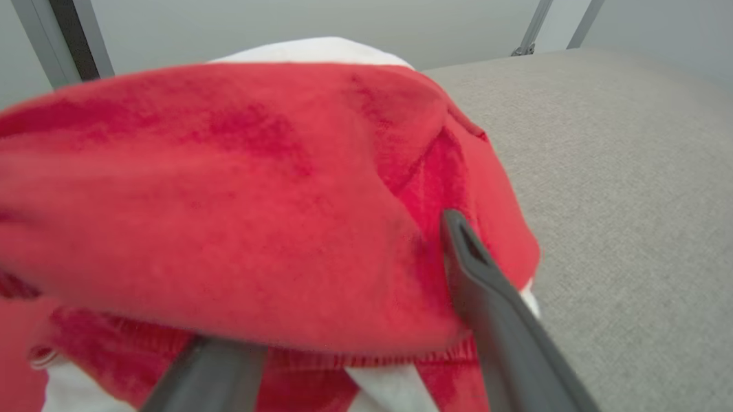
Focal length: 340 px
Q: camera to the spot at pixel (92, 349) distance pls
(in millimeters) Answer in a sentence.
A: Measured from the camera, the spot at pixel (92, 349) is 109 mm away.
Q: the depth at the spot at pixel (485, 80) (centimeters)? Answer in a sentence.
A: From the viewpoint of this photo, the spot at pixel (485, 80) is 39.9 cm away.
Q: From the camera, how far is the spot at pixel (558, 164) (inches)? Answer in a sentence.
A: The depth of the spot at pixel (558, 164) is 10.9 in.
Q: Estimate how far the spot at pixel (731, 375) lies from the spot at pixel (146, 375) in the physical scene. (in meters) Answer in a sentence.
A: The spot at pixel (146, 375) and the spot at pixel (731, 375) are 0.277 m apart.
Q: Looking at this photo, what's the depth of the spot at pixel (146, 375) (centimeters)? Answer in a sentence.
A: The depth of the spot at pixel (146, 375) is 10.8 cm.
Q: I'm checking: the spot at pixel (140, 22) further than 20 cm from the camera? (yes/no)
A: yes
